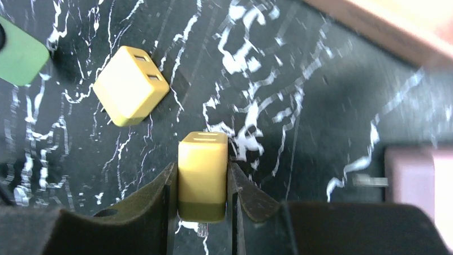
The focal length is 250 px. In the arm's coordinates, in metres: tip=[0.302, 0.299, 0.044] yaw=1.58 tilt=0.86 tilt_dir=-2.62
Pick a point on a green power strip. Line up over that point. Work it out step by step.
Green power strip: at (12, 55)
Going straight down, the gripper lands at: (203, 167)
Gap right in the picture ≈ -0.181 m
Gap up in the picture ≈ 0.080 m
Picture right, in the arm's axes = (cos(yaw), sin(yaw)) = (cos(1.58), sin(1.58)) = (-0.009, 1.000)
Picture up, in the arm's axes = (-sin(yaw), cos(yaw)) = (-1.000, -0.009)
Move = gap right * picture right + gap up * picture up = -0.181 * (-0.009, 1.000) + 0.080 * (-1.000, -0.009) = (-0.078, -0.182) m
Target = tip + move = (0.302, 0.299) + (-0.078, -0.182) = (0.224, 0.117) m
Length of the move = sqrt((-0.078)^2 + (-0.182)^2) = 0.198 m
Already lined up (within 0.02 m)? 0.198 >= 0.02, so no
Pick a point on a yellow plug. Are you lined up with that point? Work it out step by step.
Yellow plug: at (132, 86)
Going straight down, the gripper lands at: (203, 167)
Gap right in the picture ≈ -0.056 m
Gap up in the picture ≈ 0.050 m
Picture right, in the arm's axes = (cos(yaw), sin(yaw)) = (cos(1.58), sin(1.58)) = (-0.009, 1.000)
Picture up, in the arm's axes = (-sin(yaw), cos(yaw)) = (-1.000, -0.009)
Move = gap right * picture right + gap up * picture up = -0.056 * (-0.009, 1.000) + 0.050 * (-1.000, -0.009) = (-0.049, -0.056) m
Target = tip + move = (0.302, 0.299) + (-0.049, -0.056) = (0.253, 0.243) m
Length of the move = sqrt((-0.049)^2 + (-0.056)^2) = 0.074 m
Lined up (within 0.02 m)? 0.074 >= 0.02, so no
